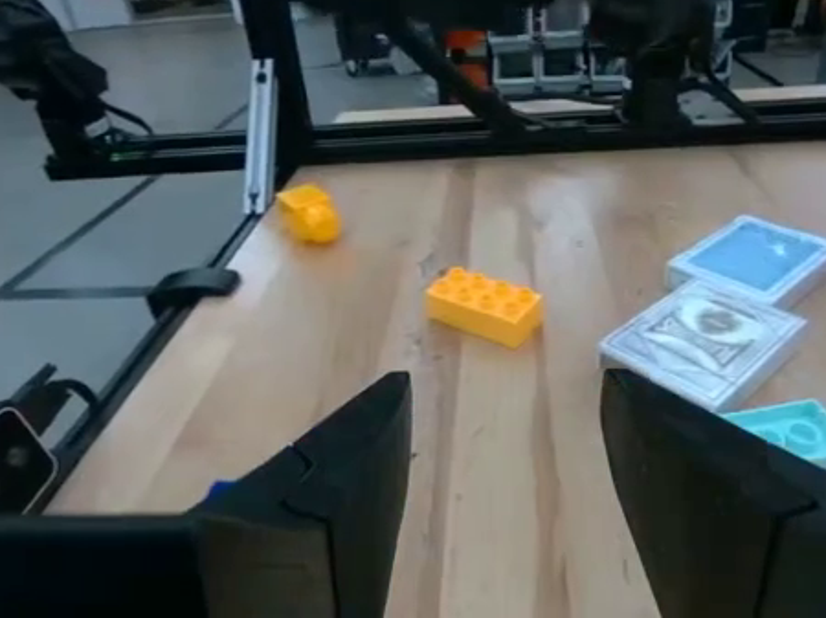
If the robot kept only the right half of the image, would the cards seen at x=705, y=332 still be visible? yes
Should the gripper head right in the camera's view if it wants to get sideways closer to the cards seen at x=705, y=332? yes
